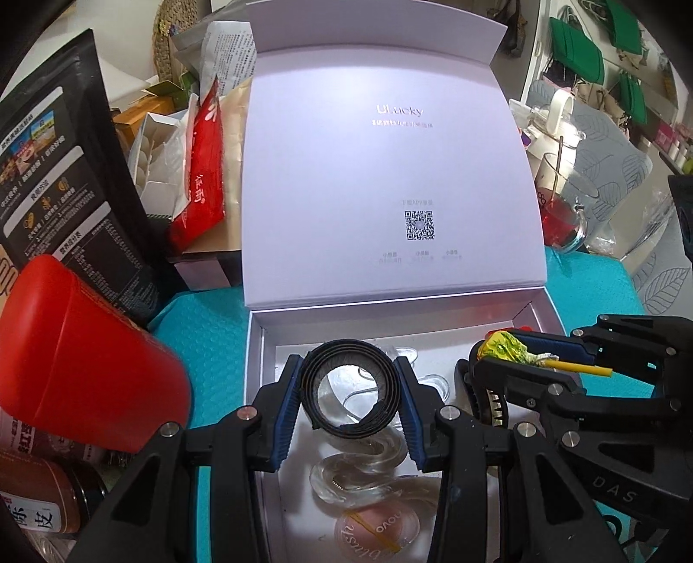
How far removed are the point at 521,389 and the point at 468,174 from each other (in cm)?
14.4

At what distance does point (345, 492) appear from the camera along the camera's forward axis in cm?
11.5

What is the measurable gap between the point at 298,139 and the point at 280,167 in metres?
0.02

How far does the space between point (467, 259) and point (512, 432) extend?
122mm

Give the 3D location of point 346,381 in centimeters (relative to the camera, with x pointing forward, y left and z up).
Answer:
(18.8, -0.1, -6.5)

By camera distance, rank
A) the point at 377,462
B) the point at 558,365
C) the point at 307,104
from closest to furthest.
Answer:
the point at 558,365 < the point at 377,462 < the point at 307,104

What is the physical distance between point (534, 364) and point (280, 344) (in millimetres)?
171

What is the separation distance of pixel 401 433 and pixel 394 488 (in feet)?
0.11

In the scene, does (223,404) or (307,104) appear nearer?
(307,104)

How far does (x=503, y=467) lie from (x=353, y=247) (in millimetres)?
136

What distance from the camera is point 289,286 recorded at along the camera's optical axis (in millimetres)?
156

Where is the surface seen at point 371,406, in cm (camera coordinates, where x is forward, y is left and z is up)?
(17.9, -1.9, -8.1)

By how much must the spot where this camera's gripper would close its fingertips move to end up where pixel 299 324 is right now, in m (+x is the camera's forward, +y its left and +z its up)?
(0.043, 0.030, 0.014)

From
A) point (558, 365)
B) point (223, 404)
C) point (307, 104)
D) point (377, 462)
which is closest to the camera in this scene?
point (558, 365)

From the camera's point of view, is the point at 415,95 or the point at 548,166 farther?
the point at 548,166

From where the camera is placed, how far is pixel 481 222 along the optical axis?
0.530ft

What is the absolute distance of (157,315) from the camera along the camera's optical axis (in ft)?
0.67

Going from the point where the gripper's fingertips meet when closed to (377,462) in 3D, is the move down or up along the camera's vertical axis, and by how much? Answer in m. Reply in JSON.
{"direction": "down", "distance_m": 0.061}

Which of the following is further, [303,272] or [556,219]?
[556,219]

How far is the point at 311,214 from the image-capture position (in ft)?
0.51

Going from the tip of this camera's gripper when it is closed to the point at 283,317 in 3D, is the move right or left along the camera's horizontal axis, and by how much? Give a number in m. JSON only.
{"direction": "left", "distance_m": 0.039}

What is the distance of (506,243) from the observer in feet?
0.54

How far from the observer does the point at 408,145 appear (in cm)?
15.8

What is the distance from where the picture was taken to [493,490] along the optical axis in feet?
0.43

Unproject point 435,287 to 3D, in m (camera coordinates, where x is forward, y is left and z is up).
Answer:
(0.161, -0.057, 0.004)

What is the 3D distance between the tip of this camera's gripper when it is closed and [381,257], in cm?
6.7

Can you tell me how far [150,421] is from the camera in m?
0.13
